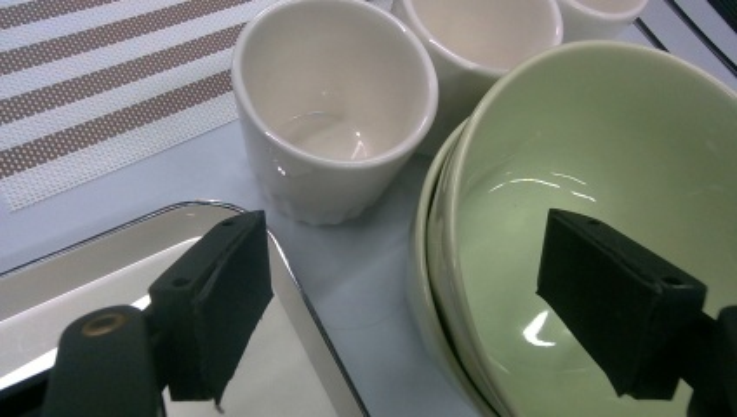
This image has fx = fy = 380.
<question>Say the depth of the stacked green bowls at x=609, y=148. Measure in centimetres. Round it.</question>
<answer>14 centimetres</answer>
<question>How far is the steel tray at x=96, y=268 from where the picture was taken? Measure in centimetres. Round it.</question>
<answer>13 centimetres</answer>
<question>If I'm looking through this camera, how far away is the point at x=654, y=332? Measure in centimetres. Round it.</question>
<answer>6 centimetres</answer>
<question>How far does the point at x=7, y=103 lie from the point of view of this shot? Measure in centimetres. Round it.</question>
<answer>15 centimetres</answer>
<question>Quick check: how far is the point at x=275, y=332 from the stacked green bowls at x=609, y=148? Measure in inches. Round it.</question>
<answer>6 inches</answer>
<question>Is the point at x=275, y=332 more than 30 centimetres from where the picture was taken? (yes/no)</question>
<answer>no</answer>
